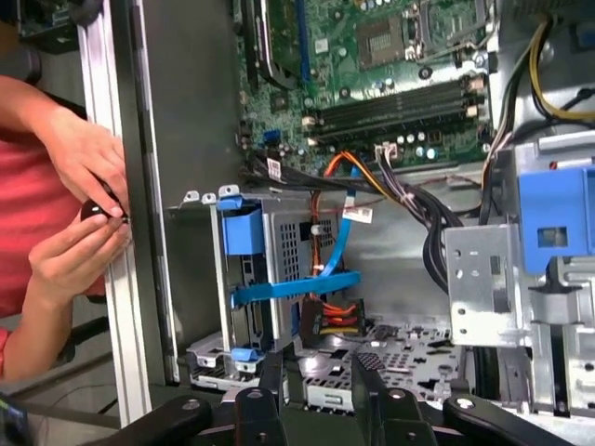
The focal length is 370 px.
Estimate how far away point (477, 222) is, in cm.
26.6
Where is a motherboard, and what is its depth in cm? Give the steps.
Pixel: (360, 76)
Edge pixels: (241, 87), (486, 87)
Apparent span = 486 - 241 = 245 px
Real span ≈ 24.6 cm
Distance from the camera = focal length * real span / apparent span = 370 * 24.6 / 245 = 37.2 cm
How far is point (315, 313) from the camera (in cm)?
20.2
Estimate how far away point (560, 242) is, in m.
0.163
